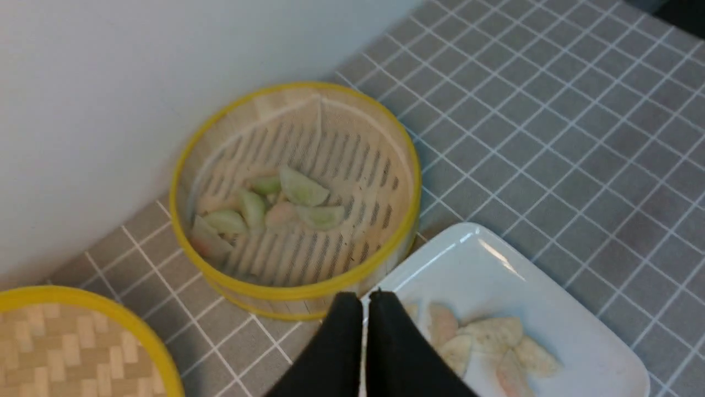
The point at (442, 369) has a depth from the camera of 3.3 inches.
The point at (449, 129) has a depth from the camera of 24.9 inches.
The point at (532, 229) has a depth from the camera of 21.6 inches.
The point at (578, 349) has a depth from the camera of 18.4 inches.
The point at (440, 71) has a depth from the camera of 27.1 inches.
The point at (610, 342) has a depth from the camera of 18.3 inches.
